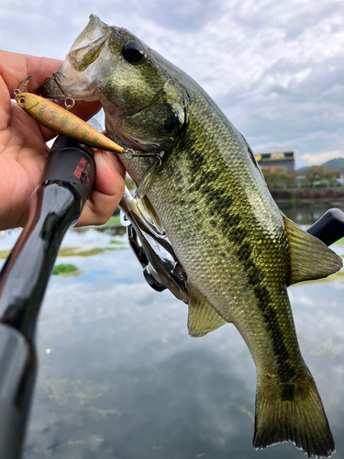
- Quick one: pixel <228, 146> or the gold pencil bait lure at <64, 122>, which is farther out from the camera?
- pixel <228, 146>
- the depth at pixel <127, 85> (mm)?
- 302 mm
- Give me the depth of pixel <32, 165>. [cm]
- 31.5 cm
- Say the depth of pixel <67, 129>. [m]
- 0.274 m
